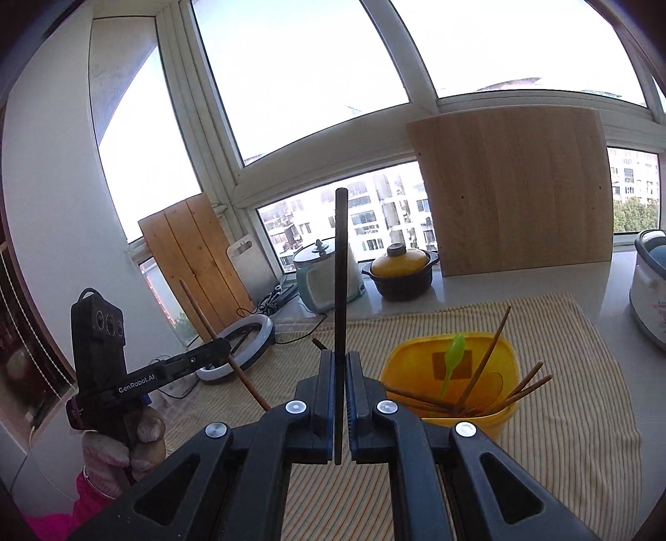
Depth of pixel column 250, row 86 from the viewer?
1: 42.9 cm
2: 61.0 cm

2

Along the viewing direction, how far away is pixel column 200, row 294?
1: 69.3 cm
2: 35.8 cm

1

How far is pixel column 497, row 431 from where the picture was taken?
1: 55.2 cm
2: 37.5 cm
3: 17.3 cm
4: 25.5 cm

3

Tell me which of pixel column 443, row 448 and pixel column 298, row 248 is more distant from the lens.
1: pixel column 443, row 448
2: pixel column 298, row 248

2

